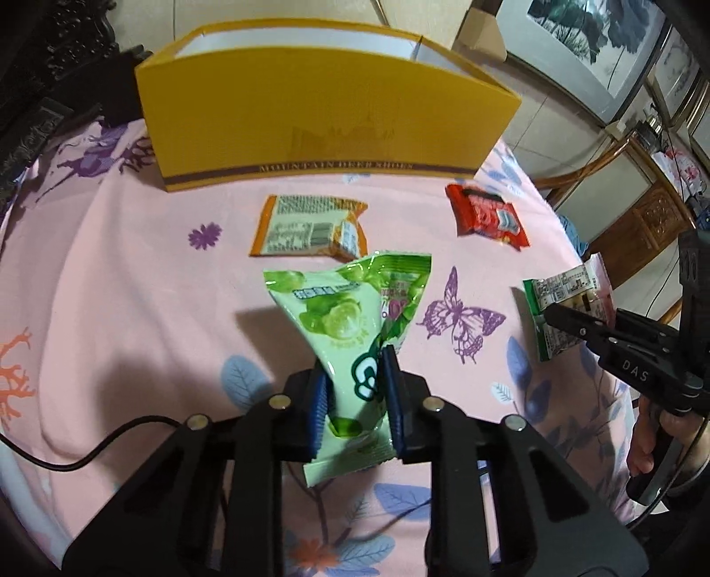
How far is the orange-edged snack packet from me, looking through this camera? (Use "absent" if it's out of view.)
Looks like 0.183 m.
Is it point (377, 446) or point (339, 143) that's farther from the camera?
Point (339, 143) is deeper.
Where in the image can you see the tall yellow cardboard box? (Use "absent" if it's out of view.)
(329, 111)
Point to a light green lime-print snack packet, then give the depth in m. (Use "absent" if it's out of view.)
(351, 311), 0.110 m
